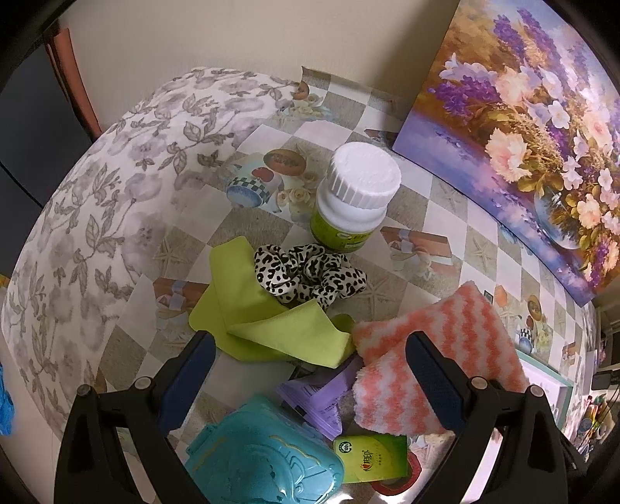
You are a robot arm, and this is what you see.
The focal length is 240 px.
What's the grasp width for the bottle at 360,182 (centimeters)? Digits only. 5.3
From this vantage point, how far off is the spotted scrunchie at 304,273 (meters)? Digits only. 0.199
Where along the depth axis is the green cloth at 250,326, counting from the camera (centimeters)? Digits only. 17.3
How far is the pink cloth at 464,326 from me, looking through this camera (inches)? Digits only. 5.4
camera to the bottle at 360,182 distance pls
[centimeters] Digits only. 14.0
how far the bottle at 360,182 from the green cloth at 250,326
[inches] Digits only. 5.1
